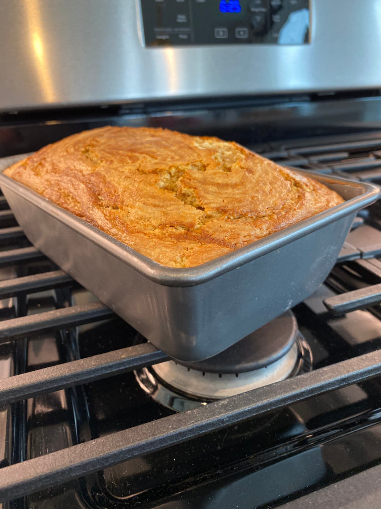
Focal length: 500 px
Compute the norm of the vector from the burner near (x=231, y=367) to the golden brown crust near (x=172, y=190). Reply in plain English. About 0.122 m apart.
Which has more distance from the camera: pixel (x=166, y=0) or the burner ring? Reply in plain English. Pixel (x=166, y=0) sits farther back.
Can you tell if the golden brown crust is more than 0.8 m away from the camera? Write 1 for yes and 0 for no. 0
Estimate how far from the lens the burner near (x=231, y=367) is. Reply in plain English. The burner near (x=231, y=367) sits about 0.295 m away.
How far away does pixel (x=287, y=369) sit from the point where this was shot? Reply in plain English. 0.308 m from the camera.
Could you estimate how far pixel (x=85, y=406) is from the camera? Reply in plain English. About 0.286 m.
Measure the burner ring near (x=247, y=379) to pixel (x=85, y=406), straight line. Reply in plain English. It's about 0.096 m.
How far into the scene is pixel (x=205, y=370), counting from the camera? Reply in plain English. I'd estimate 0.297 m.
